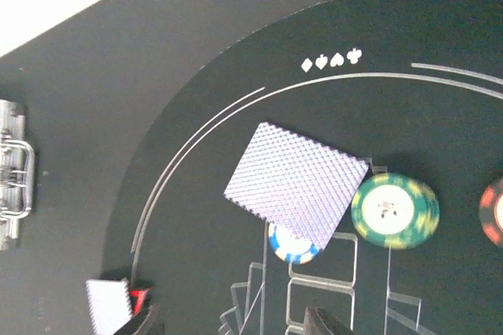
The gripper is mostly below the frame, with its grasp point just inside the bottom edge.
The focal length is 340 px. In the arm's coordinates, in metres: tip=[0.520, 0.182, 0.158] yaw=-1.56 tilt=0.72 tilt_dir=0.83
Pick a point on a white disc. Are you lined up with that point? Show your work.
White disc: pixel (387, 207)
Where the gripper would land, going straight down: (354, 260)
Error right in the image ≈ 0.022 m
Error up in the image ≈ 0.035 m
Image right, in the arm's axes = (cos(yaw), sin(yaw)) = (cos(-1.56), sin(-1.56)) = (0.011, -1.000)
Image up, in the arm's axes = (-sin(yaw), cos(yaw)) = (1.000, 0.011)
Move = error right × image right + error up × image up = 0.022 × (0.011, -1.000) + 0.035 × (1.000, 0.011) = (0.035, -0.022) m
Goal = tip + move = (0.520, 0.182) + (0.035, -0.022) = (0.555, 0.160) m
Distance to move = √(0.035² + (-0.022)²) = 0.041 m
Lined up (within 0.02 m)? 0.041 ≥ 0.02, so no
